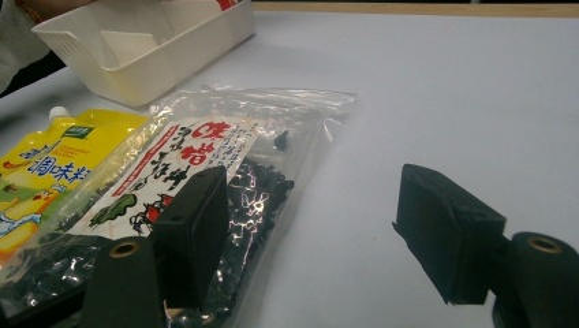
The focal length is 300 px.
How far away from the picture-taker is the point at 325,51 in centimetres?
35.1

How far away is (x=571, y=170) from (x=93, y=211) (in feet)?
1.008

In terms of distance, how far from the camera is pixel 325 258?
17.0cm

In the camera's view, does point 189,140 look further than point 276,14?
No

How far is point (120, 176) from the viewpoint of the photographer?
22.6 cm

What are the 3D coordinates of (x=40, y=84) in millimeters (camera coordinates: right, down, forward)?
(-380, -122, 450)

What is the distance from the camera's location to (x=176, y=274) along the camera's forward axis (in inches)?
2.67

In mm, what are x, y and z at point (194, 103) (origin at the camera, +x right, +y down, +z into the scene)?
(-94, -61, 296)

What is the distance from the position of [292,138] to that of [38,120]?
13.15 inches

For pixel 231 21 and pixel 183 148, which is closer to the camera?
pixel 183 148

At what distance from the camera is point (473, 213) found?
6.7 centimetres

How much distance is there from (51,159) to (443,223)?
316mm

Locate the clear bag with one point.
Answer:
(206, 156)

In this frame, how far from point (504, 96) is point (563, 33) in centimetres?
12.1

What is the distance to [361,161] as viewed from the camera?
216 mm

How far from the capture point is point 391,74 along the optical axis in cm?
29.0

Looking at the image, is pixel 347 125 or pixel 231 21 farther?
pixel 231 21

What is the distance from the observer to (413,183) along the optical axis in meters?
0.087
